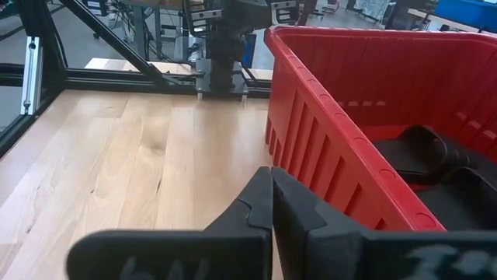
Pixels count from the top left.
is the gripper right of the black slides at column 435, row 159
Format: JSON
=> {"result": false}
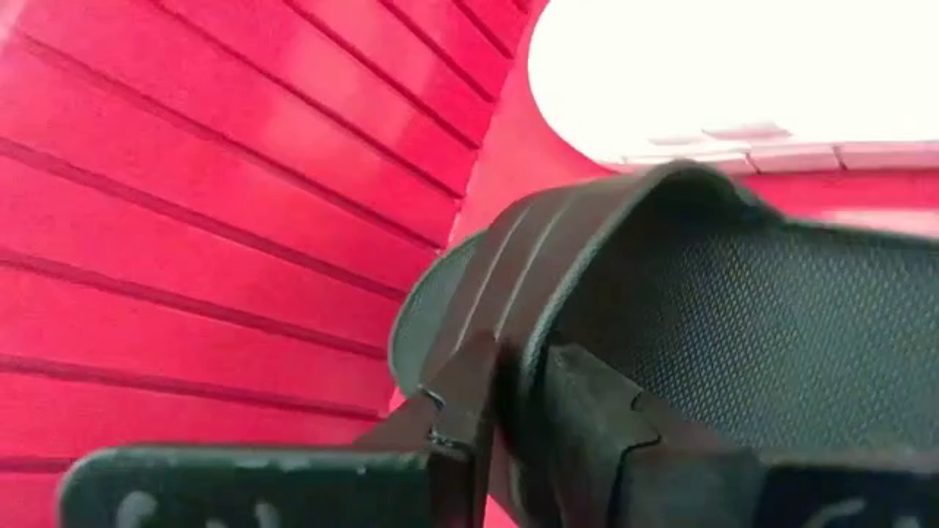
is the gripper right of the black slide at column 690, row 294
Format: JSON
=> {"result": false}
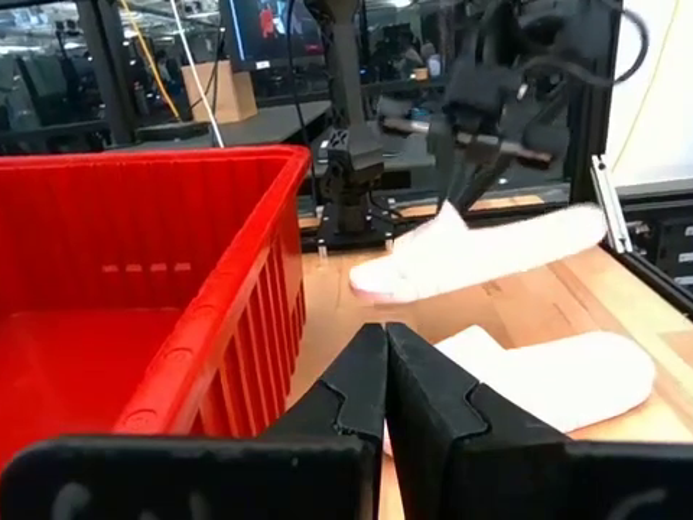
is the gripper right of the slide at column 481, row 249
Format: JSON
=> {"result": false}
